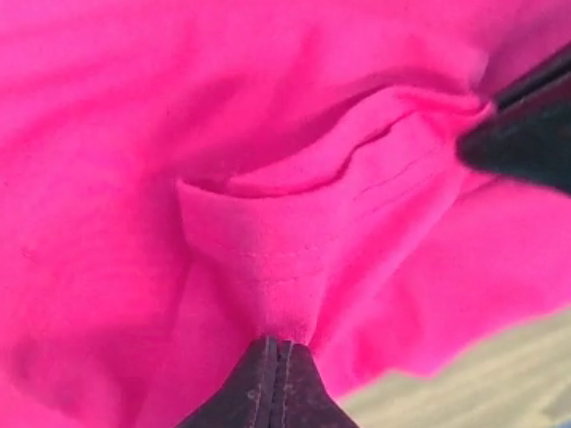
Q1. Is distance camera to the shirt at pixel <31, 132> smaller than 30 centimetres?
A1. Yes

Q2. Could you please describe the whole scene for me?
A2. A bright pink piece of cloth fills most of the view, with a stitched, hemmed edge bunched up in the middle. Dark gripper tips appear at the bottom and at the right, close to the hemmed part. A pale, streaky surface is visible in the lower right corner.

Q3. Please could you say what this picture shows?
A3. It shows a close-up of a pink garment with a stitched hem, with dark gripper tips at the hem.

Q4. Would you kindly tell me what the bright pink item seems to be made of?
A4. It seems to be made of a soft, knitted fabric.

Q5. How far is the surface at <64, 245> away from the shirt at pixel <31, 132>? Use cm.
A5. 3.4 centimetres

Q6. How far does the camera sit from the surface at <38, 182>? Use cm.
A6. 18.2 centimetres

Q7. Is the surface at <409, 221> at less than 30 centimetres from the camera?
A7. Yes

